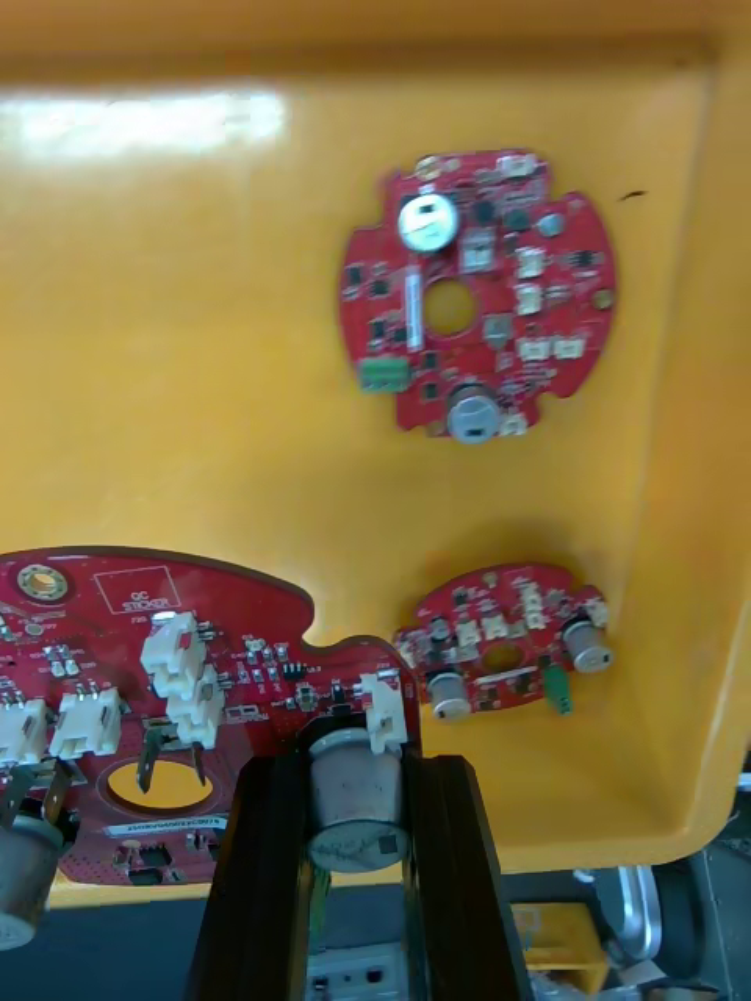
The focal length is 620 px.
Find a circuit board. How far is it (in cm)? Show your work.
Position in the image: (543, 290)
Endpoints: (466, 154), (489, 435)
Span in pixels = √((489 - 466)² + (435 - 154)²) = 282 px
Physical span ≈ 8.7 cm
Distance = focal length × physical span / span in pixels = 620 × 8.7 / 282 = 19.1 cm
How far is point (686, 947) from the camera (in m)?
0.51
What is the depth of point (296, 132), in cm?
18.8
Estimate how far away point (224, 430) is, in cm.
22.6
